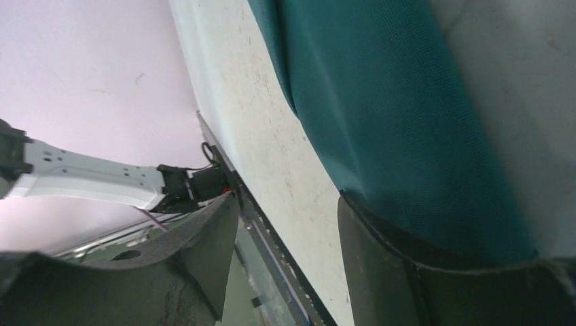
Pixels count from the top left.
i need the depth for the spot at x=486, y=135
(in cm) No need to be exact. about 8 centimeters
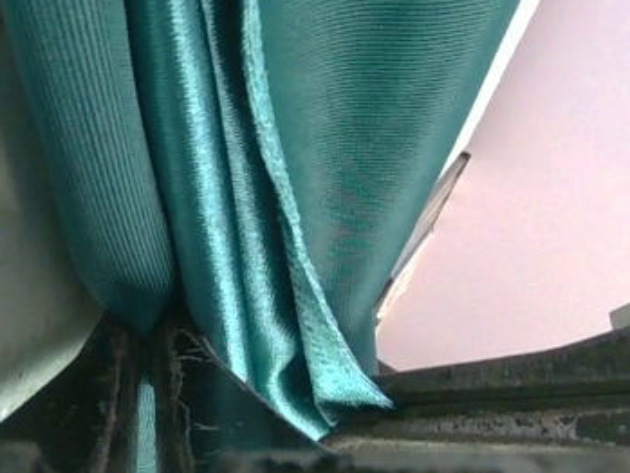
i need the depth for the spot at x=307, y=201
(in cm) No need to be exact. about 12 centimeters
